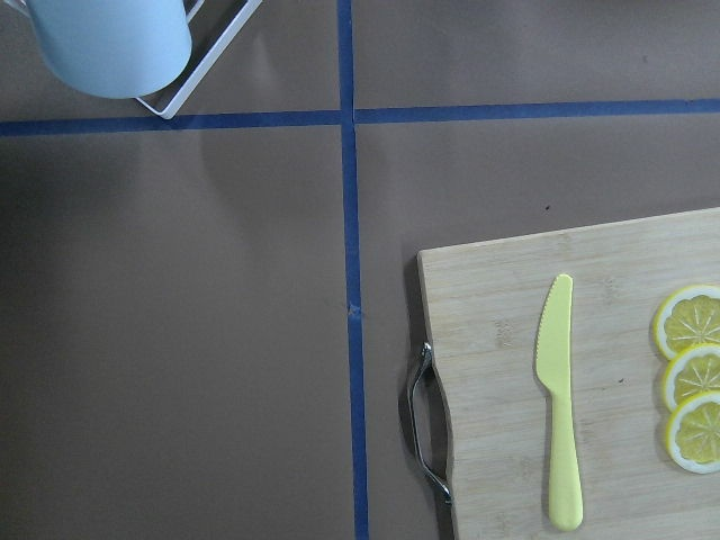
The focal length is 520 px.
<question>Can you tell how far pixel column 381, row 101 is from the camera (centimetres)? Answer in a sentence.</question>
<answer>Pixel column 381, row 101 sits about 35.7 centimeters away.</answer>
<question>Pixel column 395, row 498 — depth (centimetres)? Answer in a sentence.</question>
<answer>Its depth is about 36.8 centimeters.</answer>
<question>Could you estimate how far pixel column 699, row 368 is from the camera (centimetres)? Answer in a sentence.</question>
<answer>Pixel column 699, row 368 sits about 34.7 centimeters away.</answer>
